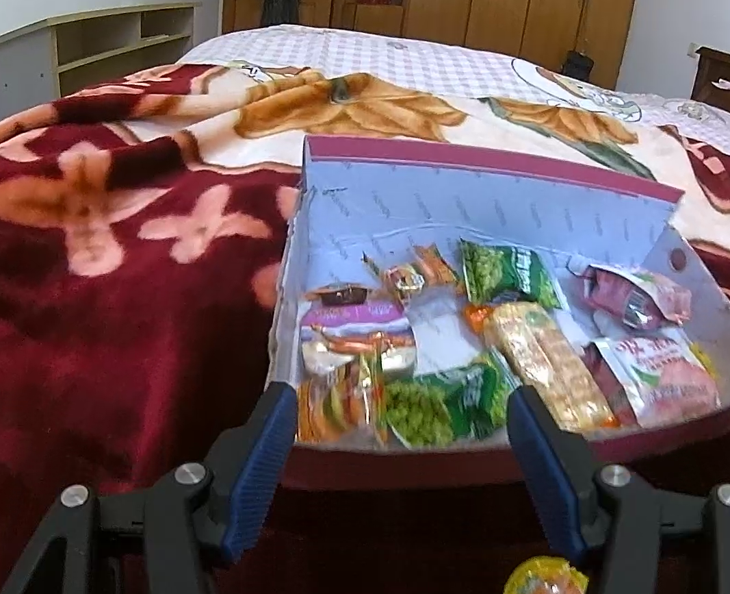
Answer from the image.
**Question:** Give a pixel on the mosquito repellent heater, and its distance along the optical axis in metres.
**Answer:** no mosquito repellent heater in this image

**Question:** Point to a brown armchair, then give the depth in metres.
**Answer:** brown armchair not found

**Question:** what depth is the dark red floral blanket near (41, 308) at
Measure in metres. Digits only.
**Answer:** 0.20

**Question:** How far is the yellow cracker pack from where the picture was taken, in metres? Digits only.
**Answer:** 0.20

**Question:** At which pixel can you see an open cardboard box, and how far away, in metres?
**Answer:** (486, 199), 0.26 meters

**Question:** At which pixel can you see a low shelf, and how far away, in metres?
**Answer:** (89, 48), 1.06 meters

